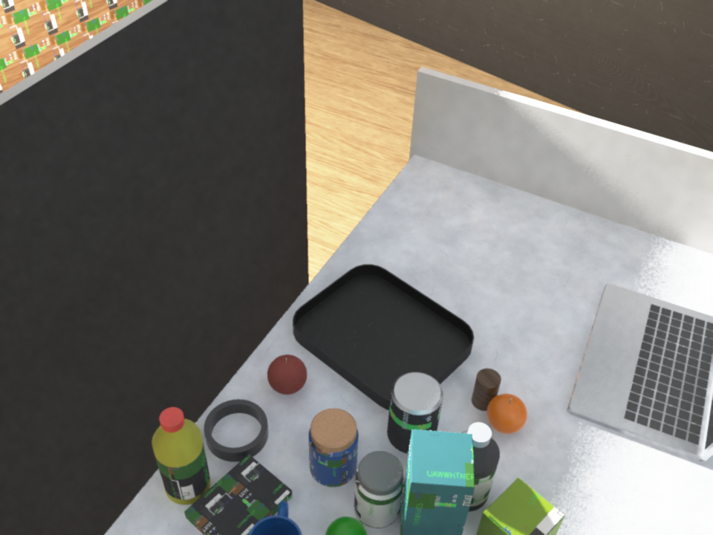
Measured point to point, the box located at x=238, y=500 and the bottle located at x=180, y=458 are 119 millimeters apart.
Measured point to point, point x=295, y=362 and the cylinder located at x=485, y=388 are 291 millimeters apart.
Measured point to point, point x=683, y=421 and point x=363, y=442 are 493 millimeters apart.
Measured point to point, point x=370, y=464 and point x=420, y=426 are 107 millimeters apart.
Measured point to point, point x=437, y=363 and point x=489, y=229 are 360 millimeters apart.
